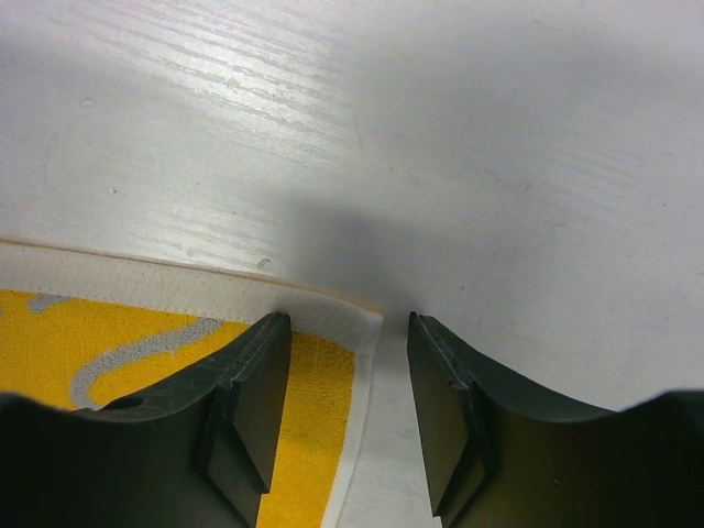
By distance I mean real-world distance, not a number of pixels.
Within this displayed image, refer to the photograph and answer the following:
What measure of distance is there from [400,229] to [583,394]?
9.3 cm

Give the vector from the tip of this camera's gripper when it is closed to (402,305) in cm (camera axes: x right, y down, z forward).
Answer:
(2.1, -0.4, -0.2)

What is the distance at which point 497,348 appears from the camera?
5.99 inches

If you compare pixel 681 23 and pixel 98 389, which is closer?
pixel 681 23

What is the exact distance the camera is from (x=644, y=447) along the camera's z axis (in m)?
0.04

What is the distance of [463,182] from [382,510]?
0.14 m

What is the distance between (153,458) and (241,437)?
0.04 metres

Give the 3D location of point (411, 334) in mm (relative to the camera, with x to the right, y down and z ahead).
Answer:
(20, 23, 140)

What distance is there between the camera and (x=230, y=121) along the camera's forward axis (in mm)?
129

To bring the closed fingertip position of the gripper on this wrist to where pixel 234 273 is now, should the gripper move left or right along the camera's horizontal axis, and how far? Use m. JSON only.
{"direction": "left", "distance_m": 0.036}

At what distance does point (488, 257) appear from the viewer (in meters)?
0.14

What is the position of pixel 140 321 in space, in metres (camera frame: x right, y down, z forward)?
(-0.074, 0.021, 0.152)

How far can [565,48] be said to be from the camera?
119 mm

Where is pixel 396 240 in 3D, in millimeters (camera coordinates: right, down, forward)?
(15, -7, 140)

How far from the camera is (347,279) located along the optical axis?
145 mm

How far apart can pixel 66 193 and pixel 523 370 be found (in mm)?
166

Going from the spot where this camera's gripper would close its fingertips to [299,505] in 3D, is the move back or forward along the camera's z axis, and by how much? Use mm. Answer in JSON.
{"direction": "forward", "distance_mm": 31}

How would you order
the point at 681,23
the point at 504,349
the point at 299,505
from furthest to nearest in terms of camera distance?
the point at 299,505
the point at 504,349
the point at 681,23

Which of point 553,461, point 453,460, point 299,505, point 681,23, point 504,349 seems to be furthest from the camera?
point 299,505

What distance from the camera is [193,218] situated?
5.50 inches

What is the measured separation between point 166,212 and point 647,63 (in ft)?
0.49

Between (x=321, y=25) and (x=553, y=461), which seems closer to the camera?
(x=553, y=461)

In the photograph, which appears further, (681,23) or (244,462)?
(681,23)

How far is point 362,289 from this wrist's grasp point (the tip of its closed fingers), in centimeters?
1.2

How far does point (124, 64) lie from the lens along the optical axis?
12.4 centimetres

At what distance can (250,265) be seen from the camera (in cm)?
14.5

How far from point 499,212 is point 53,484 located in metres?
0.13
